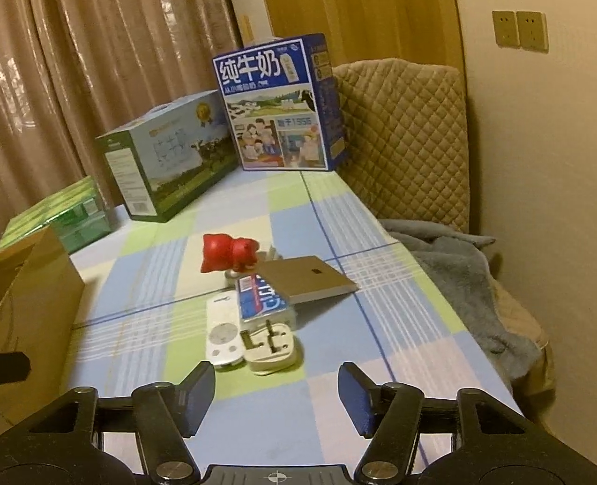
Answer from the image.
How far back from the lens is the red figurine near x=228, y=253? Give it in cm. around 41.4 cm
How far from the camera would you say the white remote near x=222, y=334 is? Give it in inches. around 14.0 in
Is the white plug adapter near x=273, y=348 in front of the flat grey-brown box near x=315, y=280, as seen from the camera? yes
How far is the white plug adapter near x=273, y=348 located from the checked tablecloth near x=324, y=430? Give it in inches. around 3.6 in
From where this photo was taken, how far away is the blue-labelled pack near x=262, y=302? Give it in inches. around 14.3 in
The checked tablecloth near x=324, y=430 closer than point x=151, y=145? yes
